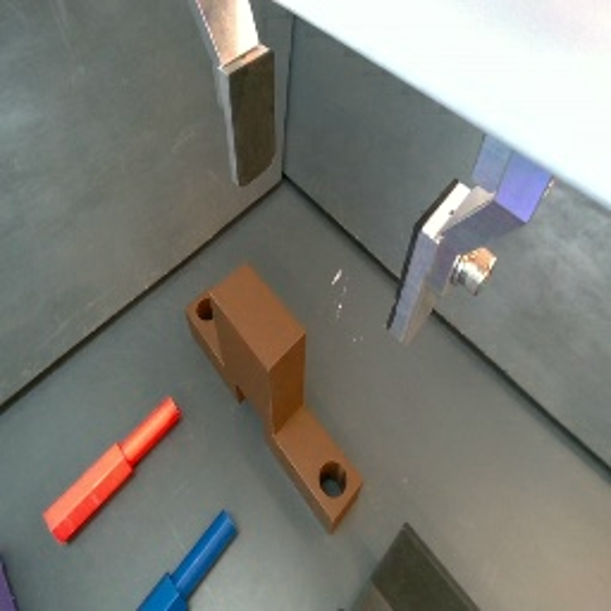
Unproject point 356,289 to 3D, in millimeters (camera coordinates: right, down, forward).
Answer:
(58, -13, 369)

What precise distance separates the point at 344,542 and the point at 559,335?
20.9 centimetres

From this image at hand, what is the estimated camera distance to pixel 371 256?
389 mm

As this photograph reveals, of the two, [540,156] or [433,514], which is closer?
[540,156]

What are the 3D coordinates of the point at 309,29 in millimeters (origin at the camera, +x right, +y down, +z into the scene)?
(12, -232, 413)

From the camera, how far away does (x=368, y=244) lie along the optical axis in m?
0.384

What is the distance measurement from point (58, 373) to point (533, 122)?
36.7cm

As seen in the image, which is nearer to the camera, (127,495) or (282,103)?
(127,495)

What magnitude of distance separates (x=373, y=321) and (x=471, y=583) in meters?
0.172

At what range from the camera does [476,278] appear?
0.366 feet

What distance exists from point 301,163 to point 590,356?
11.96 inches

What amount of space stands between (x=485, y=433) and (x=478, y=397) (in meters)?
0.024

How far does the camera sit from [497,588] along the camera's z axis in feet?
0.819

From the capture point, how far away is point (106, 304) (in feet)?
1.117

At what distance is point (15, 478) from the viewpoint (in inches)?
11.11

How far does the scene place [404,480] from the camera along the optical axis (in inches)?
11.14

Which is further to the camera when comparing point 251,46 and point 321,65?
point 321,65

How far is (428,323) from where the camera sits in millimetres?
350

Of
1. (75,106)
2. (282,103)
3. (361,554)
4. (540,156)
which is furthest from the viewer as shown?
(282,103)

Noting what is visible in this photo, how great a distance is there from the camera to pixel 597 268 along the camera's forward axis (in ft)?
0.925

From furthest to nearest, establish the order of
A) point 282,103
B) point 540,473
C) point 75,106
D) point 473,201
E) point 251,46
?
point 282,103
point 75,106
point 540,473
point 251,46
point 473,201

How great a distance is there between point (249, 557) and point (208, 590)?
3.0 cm

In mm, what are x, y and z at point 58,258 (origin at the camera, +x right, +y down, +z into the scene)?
(-206, -32, 319)
